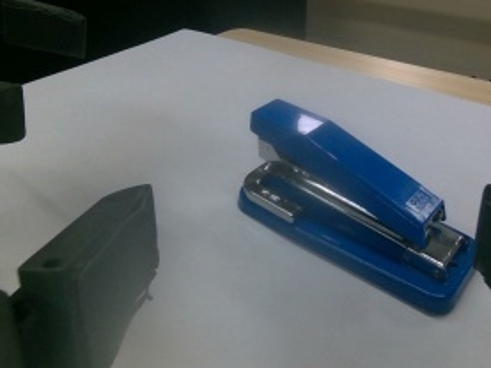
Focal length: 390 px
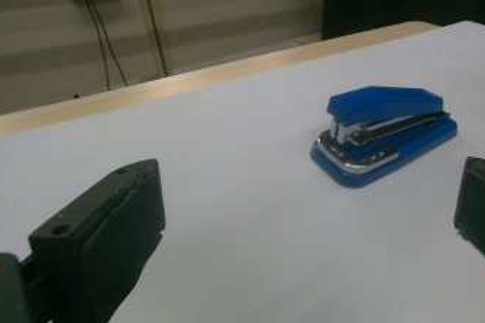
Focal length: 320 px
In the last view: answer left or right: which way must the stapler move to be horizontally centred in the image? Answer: left
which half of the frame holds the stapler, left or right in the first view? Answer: right
